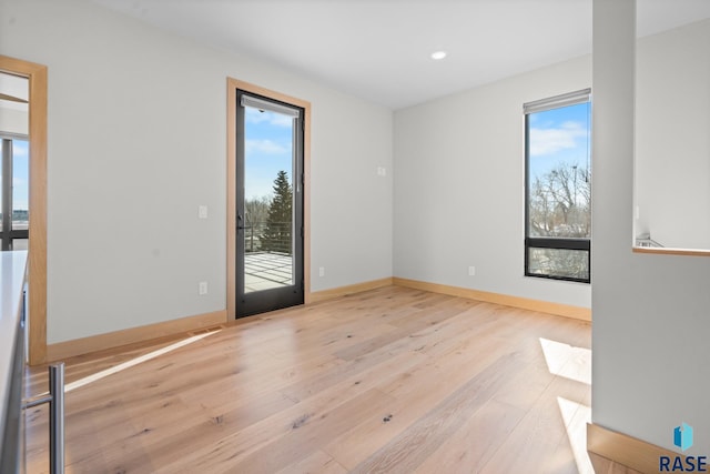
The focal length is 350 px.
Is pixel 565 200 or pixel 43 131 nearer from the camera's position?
pixel 43 131

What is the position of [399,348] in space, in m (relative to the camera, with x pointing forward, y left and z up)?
(2.75, -0.35, -0.87)

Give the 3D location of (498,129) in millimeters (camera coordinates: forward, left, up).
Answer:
(4133, -1701, 1274)

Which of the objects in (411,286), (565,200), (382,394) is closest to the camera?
(382,394)

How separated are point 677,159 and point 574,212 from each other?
0.93m

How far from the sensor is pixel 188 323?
10.4ft

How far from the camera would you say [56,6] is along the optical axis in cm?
249

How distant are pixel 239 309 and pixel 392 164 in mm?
3088

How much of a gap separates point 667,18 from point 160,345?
16.2 feet

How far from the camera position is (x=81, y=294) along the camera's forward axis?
263cm

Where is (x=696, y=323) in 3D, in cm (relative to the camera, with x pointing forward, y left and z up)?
(130, -127, -32)

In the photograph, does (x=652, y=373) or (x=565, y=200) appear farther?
(x=565, y=200)

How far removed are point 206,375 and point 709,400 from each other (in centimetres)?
249

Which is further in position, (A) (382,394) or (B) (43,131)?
(B) (43,131)

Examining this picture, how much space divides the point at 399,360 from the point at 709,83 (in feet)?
11.0

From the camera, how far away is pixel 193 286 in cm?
323

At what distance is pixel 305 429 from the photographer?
1.70 m

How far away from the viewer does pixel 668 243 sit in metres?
3.02

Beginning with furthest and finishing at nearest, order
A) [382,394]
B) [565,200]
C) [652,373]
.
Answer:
1. [565,200]
2. [382,394]
3. [652,373]

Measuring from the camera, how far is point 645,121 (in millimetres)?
3127

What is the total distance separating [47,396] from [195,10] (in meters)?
3.10

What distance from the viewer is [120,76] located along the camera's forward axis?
109 inches

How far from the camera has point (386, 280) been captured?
527cm
